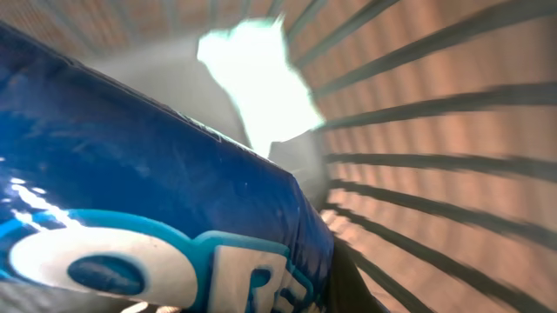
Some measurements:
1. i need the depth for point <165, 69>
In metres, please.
0.269
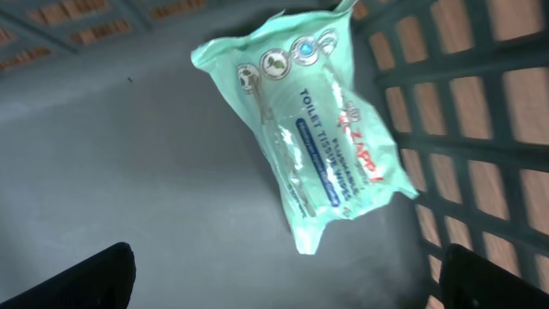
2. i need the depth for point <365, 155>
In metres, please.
0.154
